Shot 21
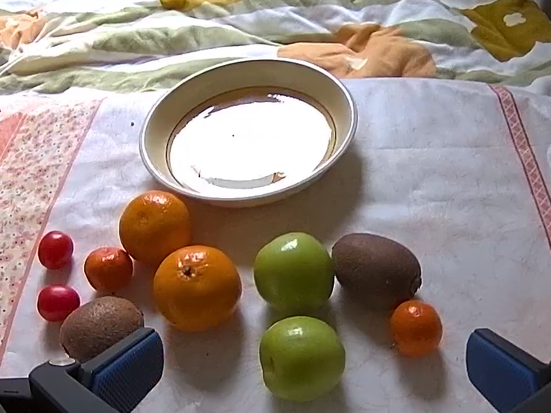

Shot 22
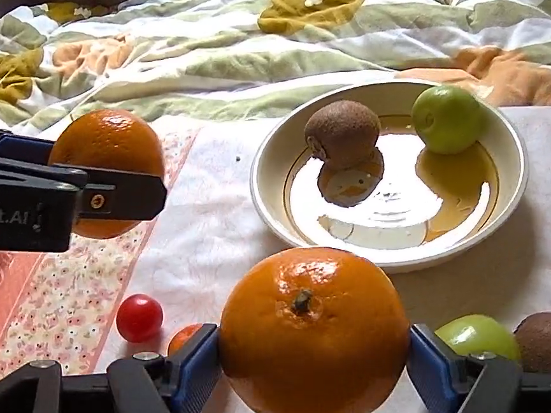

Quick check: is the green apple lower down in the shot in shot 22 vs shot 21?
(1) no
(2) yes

(1)

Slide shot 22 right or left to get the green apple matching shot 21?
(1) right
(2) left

(2)

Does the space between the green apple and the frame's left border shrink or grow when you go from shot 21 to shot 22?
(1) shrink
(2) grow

(2)

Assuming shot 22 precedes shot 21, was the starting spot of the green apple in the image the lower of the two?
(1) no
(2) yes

(1)

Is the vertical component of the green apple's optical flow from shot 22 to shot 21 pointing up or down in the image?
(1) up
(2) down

(2)

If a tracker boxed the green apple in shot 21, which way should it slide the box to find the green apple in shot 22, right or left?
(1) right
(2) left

(1)

